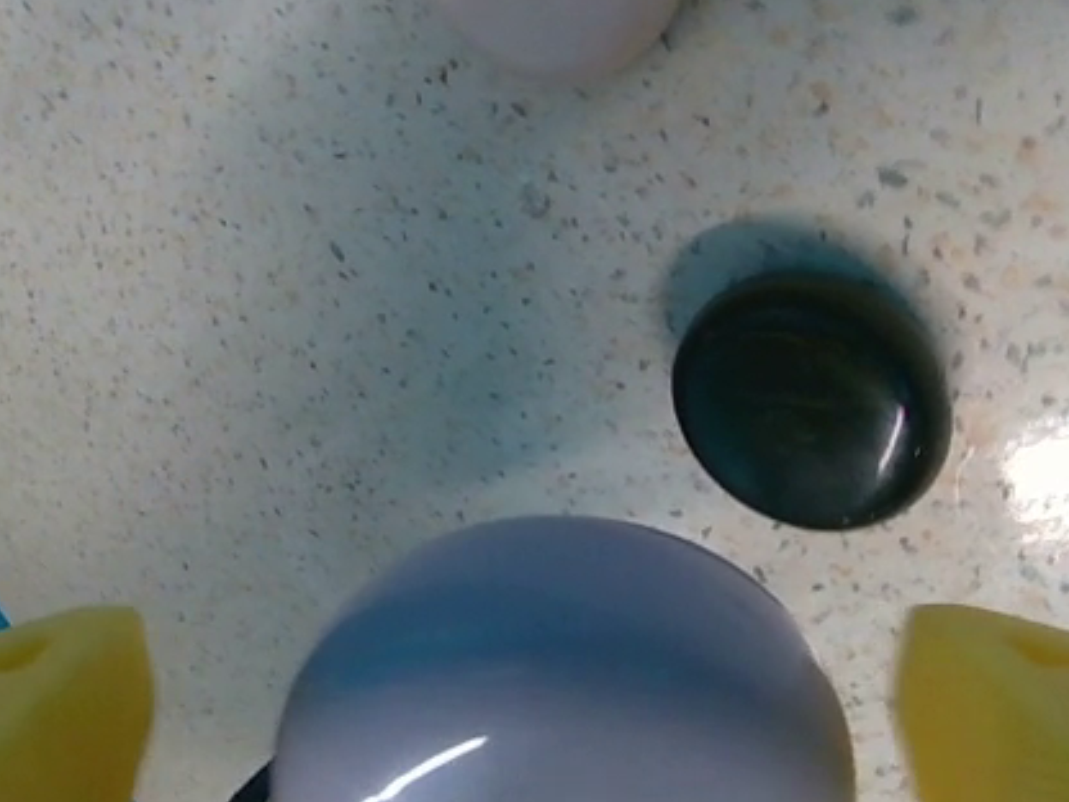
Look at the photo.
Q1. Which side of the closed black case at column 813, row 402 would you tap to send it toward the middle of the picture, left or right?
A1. Right

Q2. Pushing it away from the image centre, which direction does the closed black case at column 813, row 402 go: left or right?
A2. Right

